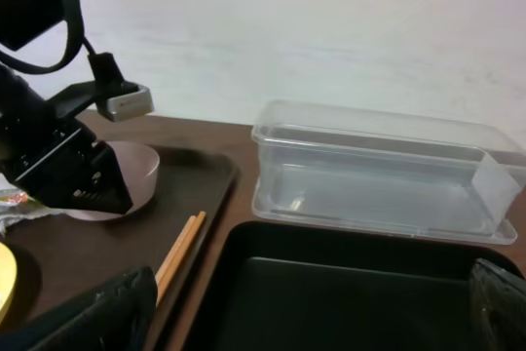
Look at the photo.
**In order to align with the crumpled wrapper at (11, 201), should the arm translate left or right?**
Left.

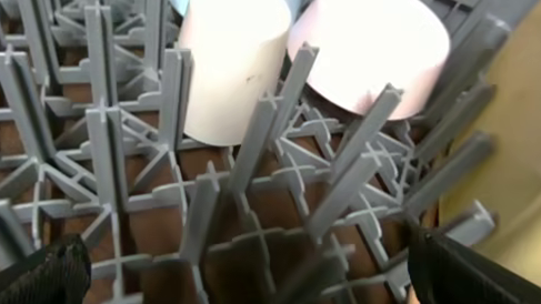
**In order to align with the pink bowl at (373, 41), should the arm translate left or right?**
Right.

